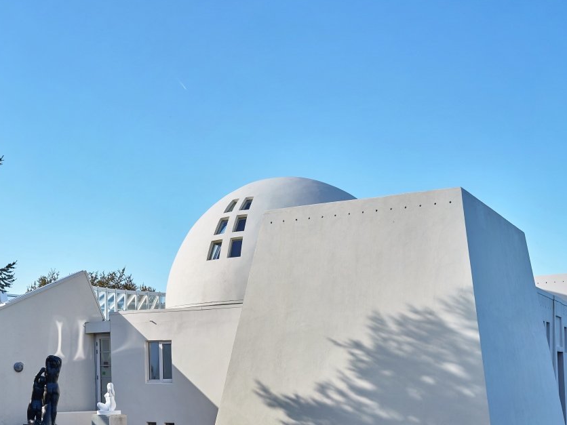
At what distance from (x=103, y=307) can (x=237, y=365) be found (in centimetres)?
1377

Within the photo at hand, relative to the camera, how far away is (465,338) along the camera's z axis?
12.6m

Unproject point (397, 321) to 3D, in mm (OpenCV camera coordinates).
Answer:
(2035, 1952, 13298)

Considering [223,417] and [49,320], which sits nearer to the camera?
[223,417]

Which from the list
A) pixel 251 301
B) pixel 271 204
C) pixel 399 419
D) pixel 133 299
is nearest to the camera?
pixel 399 419

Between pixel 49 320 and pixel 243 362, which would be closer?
pixel 243 362

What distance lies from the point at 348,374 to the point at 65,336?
1336cm

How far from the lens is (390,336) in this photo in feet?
43.5

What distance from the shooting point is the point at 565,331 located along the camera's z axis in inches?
948

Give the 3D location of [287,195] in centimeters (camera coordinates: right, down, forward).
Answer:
(13, -48, 2135)

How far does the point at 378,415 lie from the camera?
12998mm

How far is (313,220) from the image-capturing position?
14982mm

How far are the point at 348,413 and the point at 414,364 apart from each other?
1.48 metres

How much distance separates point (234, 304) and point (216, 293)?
0.77m

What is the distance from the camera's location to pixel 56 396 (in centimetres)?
1441

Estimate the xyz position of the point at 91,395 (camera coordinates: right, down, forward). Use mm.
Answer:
(-5988, 5771, 24315)

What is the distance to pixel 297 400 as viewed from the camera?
13.8m

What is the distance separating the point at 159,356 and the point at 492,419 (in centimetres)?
1196

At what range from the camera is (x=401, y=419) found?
12.8 meters

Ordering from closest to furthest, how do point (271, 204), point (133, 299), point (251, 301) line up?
point (251, 301) → point (271, 204) → point (133, 299)

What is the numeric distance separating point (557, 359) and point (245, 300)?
1195cm

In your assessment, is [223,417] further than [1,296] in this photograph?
No

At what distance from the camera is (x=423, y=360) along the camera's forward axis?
12.8m
